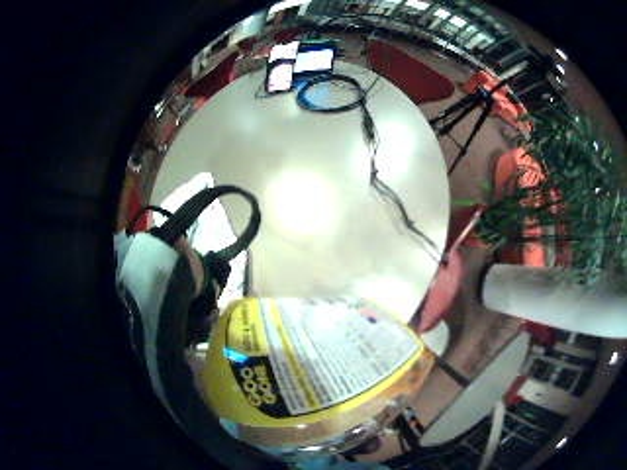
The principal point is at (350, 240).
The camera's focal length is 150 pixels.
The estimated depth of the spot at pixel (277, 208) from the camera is 24.7 centimeters.
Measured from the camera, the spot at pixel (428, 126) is 30.0 centimeters away.
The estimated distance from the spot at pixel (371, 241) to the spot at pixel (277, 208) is 18.1 centimeters.
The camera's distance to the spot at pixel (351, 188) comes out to 26.4 centimeters.
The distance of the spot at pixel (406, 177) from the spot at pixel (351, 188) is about 12.0 centimeters.
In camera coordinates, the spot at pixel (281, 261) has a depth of 24.8 centimeters.
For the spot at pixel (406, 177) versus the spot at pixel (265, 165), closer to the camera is the spot at pixel (265, 165).
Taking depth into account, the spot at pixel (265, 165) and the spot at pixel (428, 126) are 41.0 centimeters apart.
